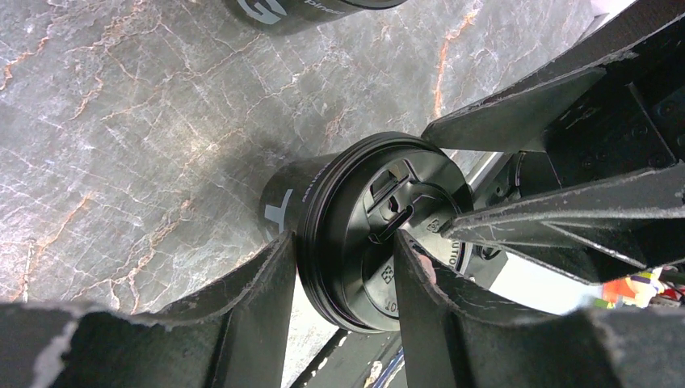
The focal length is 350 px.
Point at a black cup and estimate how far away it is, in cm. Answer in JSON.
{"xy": [376, 189], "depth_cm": 13.2}
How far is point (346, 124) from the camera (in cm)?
24.8
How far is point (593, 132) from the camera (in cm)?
16.6
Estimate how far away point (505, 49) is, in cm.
35.2
